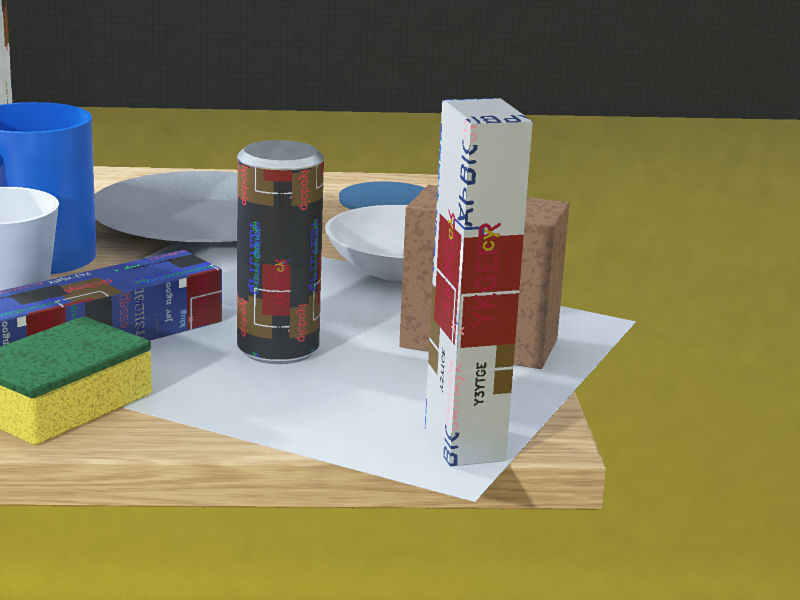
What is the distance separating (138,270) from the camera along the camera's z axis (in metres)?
0.966

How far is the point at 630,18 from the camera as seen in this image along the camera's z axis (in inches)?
162.16

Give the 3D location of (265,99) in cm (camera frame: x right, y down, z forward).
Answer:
(-37.6, -56.1, 410.5)

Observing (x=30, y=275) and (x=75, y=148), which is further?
(x=75, y=148)

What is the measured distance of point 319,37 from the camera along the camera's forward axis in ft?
13.305

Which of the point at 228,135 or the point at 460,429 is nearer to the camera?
the point at 460,429

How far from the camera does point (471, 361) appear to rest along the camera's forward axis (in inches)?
31.11

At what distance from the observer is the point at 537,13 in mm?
4088

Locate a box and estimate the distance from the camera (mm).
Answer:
(476, 278), 773 mm

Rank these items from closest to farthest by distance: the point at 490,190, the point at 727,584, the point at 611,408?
the point at 490,190 < the point at 727,584 < the point at 611,408

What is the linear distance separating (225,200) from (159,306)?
0.286 meters

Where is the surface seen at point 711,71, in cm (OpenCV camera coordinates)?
(89.1, -65.3, 419.9)

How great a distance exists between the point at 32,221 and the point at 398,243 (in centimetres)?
30.8

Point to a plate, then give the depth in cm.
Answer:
[173,207], 120.1 cm

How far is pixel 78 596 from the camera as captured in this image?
6.007ft

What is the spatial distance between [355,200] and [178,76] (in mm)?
2924

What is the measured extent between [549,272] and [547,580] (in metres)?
1.072

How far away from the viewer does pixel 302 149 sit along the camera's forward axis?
2.969 ft

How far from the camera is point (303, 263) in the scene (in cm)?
90.7
